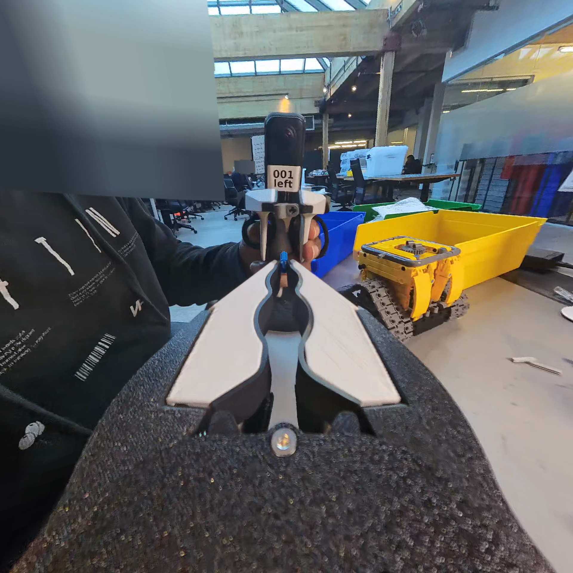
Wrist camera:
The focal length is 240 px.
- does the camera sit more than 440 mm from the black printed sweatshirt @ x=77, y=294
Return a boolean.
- False
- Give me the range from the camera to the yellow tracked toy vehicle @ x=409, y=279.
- Roughly 27.7 cm from the viewpoint.
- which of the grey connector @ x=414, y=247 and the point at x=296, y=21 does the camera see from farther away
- The more distant is the point at x=296, y=21.
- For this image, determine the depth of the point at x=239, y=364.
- 7.3 cm, roughly.
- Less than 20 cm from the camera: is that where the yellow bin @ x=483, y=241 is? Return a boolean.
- False
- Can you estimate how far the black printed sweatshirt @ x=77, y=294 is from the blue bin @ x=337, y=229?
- I get 46.2 cm.
